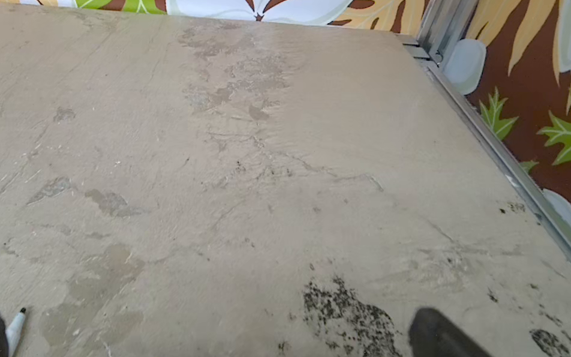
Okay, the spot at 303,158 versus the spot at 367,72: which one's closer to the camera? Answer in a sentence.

It's the spot at 303,158.

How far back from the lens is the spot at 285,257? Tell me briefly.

Depth: 25.1 cm.

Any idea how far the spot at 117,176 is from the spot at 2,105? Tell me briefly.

About 11.8 cm apart.

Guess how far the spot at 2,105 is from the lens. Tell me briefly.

27.3 cm or so.

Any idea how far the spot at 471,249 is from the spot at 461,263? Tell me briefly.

roughly 1.5 cm

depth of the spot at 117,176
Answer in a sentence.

It's about 25.9 cm away.

